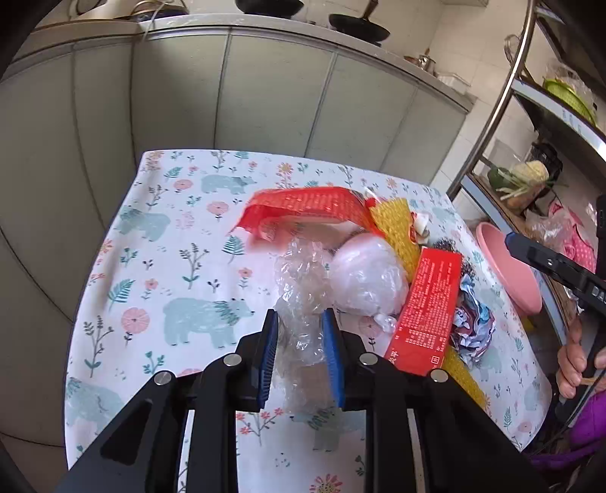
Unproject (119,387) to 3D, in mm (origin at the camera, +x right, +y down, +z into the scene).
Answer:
(-113, 81, 96)

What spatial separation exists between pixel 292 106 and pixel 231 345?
89.1 cm

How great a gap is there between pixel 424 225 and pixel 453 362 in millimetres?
137

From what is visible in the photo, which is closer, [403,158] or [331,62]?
[331,62]

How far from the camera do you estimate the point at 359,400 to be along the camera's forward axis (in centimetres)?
6.5

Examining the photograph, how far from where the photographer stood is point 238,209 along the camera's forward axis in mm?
226

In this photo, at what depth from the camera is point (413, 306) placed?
159mm

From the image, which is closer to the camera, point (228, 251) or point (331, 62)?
point (228, 251)

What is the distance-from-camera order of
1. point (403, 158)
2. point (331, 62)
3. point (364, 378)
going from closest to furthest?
1. point (364, 378)
2. point (331, 62)
3. point (403, 158)

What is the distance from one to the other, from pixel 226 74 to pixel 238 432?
934 millimetres

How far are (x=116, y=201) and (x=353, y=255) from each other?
925mm

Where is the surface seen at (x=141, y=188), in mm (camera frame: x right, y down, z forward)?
(-176, -76, 206)

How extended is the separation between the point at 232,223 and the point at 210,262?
5.0cm

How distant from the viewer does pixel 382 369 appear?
72mm

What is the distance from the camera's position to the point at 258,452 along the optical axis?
0.099m

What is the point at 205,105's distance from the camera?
685mm

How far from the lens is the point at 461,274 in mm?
169

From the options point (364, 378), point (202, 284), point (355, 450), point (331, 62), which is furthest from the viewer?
point (331, 62)

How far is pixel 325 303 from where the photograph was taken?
13.0 cm

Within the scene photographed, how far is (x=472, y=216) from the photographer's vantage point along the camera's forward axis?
2.920ft

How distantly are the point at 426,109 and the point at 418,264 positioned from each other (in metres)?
1.036

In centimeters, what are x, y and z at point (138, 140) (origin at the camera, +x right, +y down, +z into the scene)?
(-66.7, -47.9, 69.9)

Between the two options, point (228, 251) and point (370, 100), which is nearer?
point (228, 251)
